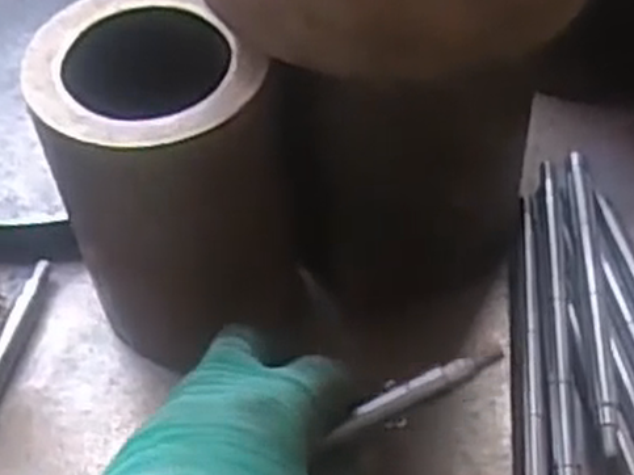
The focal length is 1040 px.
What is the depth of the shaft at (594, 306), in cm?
46.4
